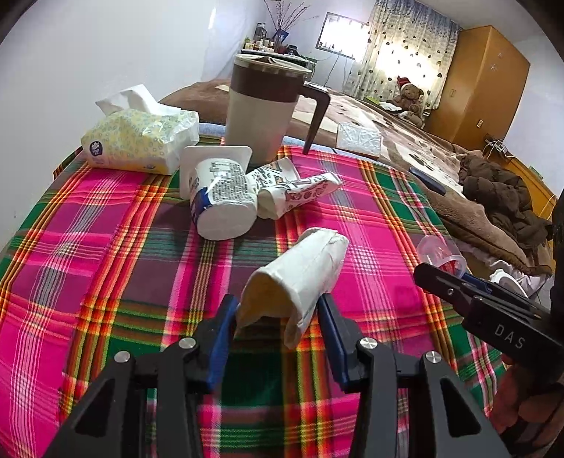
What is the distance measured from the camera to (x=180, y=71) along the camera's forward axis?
1.190 meters

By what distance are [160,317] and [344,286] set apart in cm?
13.8

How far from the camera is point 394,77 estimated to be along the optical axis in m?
1.844

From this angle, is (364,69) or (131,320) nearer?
(131,320)

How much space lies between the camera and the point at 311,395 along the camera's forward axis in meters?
0.109

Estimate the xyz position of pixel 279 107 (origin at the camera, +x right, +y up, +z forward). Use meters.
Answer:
(-0.002, 0.133, 0.223)

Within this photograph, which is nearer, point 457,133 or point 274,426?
point 274,426

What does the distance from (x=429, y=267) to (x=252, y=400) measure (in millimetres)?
146

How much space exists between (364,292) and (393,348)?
54 mm

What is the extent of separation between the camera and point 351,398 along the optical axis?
0.363ft

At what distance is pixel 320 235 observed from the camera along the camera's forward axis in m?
0.133

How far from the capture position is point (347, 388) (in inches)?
2.38

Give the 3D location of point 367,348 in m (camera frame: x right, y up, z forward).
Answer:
(0.031, -0.043, 0.070)

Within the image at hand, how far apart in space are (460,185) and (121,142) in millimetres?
1210

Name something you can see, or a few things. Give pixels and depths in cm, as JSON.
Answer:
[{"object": "plaid tablecloth", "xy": [96, 246], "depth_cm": 13.9}, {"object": "crumpled white paper bag", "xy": [298, 272], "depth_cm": 10.1}]

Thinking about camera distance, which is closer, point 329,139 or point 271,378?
point 271,378

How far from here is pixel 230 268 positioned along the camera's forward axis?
0.534ft

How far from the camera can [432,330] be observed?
0.526ft
